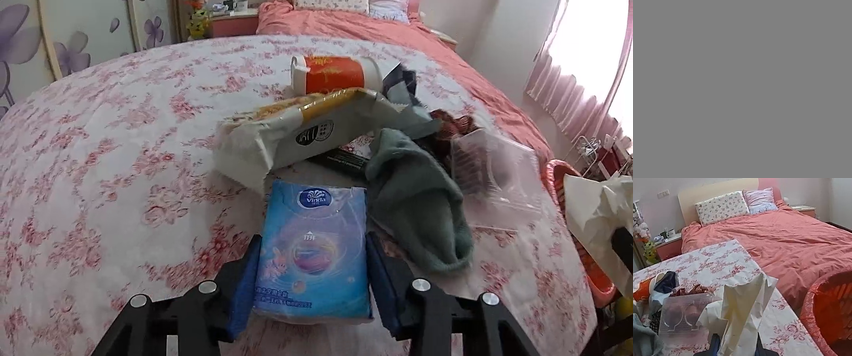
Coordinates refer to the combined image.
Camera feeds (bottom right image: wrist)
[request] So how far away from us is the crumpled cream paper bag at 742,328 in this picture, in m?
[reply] Around 0.100 m
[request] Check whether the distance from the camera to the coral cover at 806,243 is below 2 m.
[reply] Yes
